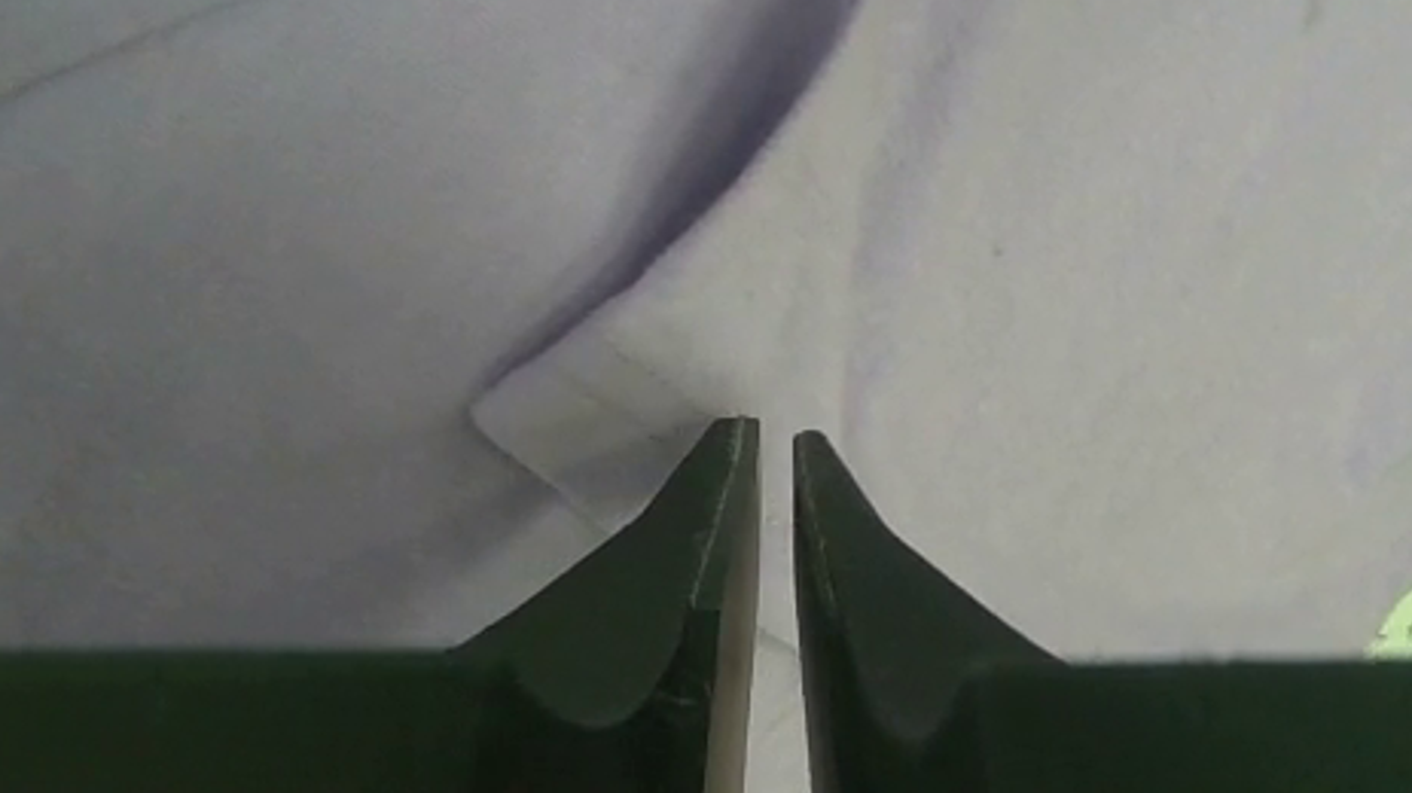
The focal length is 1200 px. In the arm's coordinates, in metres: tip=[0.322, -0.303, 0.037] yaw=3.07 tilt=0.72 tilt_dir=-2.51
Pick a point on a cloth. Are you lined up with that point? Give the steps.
Cloth: at (1123, 47)
Going straight down, the gripper lands at: (701, 394)
Offset right in the image ≈ 0.075 m
Offset up in the image ≈ 0.037 m
Image right, in the arm's axes = (cos(yaw), sin(yaw)) = (cos(3.07), sin(3.07)) = (-0.997, 0.072)
Image up, in the arm's axes = (-sin(yaw), cos(yaw)) = (-0.072, -0.997)
Move = offset right × image right + offset up × image up = 0.075 × (-0.997, 0.072) + 0.037 × (-0.072, -0.997) = (-0.077, -0.031) m
Goal = tip + move = (0.322, -0.303) + (-0.077, -0.031) = (0.245, -0.334) m
Distance to move = √((-0.077)² + (-0.031)²) = 0.083 m
Lined up (within 0.02 m)? 0.083 ≥ 0.02, so no
